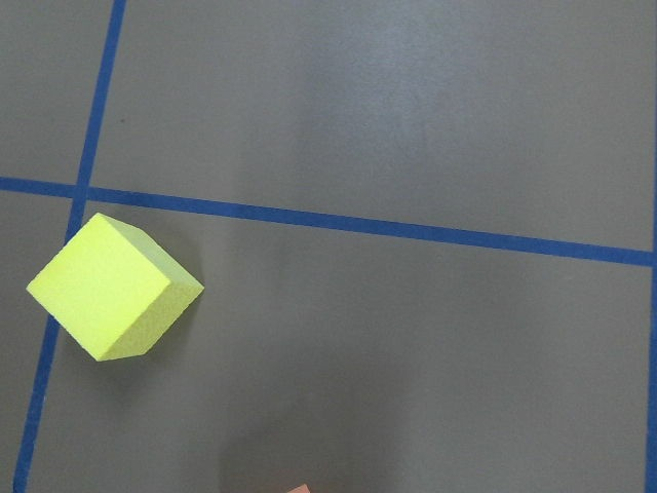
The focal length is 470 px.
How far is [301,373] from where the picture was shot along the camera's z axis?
31.5cm

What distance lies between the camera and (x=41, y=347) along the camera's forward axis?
0.33 metres

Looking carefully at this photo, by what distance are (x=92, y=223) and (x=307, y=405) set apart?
0.572 ft

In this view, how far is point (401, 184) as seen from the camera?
0.33m

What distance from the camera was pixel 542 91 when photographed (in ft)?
1.09

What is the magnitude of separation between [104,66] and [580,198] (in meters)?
0.36

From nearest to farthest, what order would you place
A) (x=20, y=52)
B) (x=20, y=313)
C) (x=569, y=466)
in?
(x=569, y=466)
(x=20, y=313)
(x=20, y=52)

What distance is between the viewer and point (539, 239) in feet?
1.05

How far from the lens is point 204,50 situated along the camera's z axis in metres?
0.35

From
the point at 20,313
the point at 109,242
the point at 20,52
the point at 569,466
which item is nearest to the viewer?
the point at 109,242

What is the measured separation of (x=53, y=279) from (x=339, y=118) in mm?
209

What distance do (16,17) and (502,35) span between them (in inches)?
14.46

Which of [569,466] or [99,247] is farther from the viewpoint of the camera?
[569,466]

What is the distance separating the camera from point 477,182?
32.7cm

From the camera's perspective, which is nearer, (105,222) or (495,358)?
(105,222)

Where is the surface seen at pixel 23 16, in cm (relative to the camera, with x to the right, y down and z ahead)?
(-23.6, -17.6, 36.3)

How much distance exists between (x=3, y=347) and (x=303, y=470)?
0.22 meters

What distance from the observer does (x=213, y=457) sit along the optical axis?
0.31 metres

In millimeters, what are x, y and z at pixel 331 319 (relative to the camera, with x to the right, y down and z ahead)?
(2, 51, 319)

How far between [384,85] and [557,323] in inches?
7.92

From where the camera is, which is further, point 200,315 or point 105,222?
point 200,315

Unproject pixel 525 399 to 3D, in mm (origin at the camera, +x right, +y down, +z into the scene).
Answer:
(127, 100, 306)

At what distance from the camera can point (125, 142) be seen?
1.129 ft
